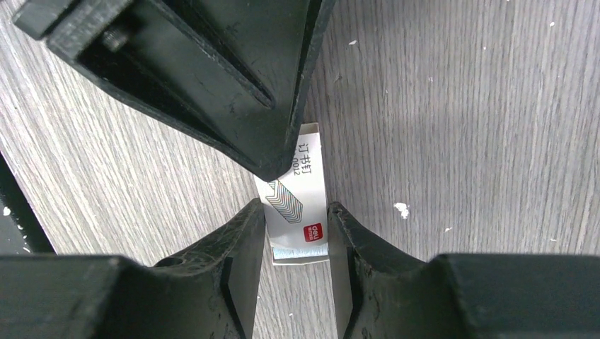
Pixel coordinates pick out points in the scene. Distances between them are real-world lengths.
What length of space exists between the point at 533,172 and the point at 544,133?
1.9 centimetres

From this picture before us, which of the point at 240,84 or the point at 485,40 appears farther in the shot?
the point at 485,40

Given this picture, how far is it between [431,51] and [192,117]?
9.8 cm

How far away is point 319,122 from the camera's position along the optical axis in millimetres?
137

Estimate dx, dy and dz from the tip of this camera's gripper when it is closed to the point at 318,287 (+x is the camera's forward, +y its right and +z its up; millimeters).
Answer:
(24, 13, -50)

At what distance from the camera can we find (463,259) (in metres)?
0.034

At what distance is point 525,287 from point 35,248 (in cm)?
22.3

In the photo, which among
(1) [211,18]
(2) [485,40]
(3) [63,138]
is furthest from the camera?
(3) [63,138]

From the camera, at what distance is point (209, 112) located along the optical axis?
3.65 inches

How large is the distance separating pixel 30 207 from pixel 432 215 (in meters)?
0.210

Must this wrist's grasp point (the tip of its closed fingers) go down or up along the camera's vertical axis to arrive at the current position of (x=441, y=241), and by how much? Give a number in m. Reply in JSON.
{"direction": "down", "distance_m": 0.021}

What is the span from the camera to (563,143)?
0.138 metres

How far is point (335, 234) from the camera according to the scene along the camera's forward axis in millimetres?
112

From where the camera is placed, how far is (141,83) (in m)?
0.077

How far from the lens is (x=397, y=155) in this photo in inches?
5.61

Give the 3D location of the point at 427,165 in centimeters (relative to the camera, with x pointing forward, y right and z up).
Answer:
(14.4, 5.9, 0.2)

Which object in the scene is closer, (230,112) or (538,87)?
(230,112)

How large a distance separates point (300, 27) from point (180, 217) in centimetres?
11.7

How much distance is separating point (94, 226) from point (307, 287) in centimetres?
12.1

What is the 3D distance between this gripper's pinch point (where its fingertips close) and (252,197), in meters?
0.022

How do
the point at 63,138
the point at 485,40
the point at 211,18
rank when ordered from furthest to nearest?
the point at 63,138, the point at 485,40, the point at 211,18

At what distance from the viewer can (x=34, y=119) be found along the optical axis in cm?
14.1

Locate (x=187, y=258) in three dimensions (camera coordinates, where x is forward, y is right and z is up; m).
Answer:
(0.075, -0.028, -0.022)

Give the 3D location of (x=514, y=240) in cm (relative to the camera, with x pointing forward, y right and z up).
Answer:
(15.9, 11.1, -3.7)

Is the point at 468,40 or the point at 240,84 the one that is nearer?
the point at 240,84

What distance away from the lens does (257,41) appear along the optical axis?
0.271 feet

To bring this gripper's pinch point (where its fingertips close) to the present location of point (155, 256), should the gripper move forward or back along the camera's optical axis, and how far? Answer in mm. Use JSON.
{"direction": "forward", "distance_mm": 19}
